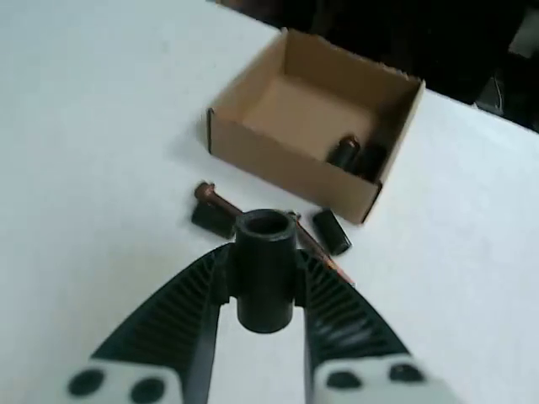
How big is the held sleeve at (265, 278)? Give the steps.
Physical size ≈ 4.5 cm
Edge pixels: (265, 209), (265, 333)
Size in pixels = 333 - 209 = 124 px
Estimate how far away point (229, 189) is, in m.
0.33
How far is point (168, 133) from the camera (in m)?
0.35
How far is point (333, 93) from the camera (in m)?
0.42
